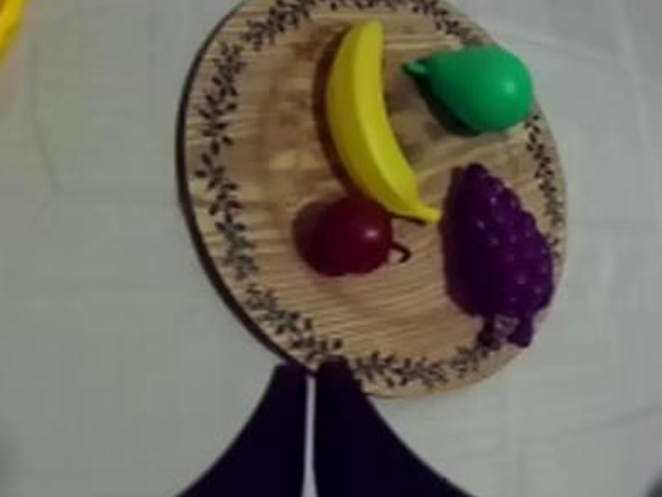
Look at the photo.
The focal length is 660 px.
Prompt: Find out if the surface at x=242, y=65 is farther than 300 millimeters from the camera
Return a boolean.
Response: true

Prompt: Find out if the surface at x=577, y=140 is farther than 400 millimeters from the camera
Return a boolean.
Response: true

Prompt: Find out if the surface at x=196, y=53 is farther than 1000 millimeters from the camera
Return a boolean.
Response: false

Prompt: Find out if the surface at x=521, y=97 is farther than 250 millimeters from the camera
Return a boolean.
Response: true

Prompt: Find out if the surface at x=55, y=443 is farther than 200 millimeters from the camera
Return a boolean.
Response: true

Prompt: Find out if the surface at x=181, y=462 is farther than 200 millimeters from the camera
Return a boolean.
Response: true

